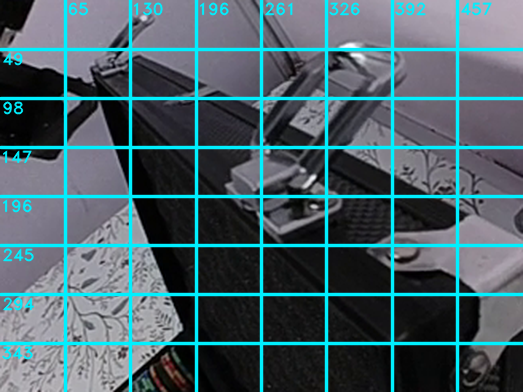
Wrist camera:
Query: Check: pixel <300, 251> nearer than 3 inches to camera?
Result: no
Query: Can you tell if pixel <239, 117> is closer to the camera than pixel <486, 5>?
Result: yes
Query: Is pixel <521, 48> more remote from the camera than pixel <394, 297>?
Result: yes
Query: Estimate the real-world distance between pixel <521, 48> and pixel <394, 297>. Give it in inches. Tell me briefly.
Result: roughly 10.5 inches
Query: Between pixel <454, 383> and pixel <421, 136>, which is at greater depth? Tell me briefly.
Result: Pixel <421, 136> is the farther one.
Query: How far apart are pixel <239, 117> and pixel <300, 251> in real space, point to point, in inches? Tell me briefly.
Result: Estimated: 3.2 inches.
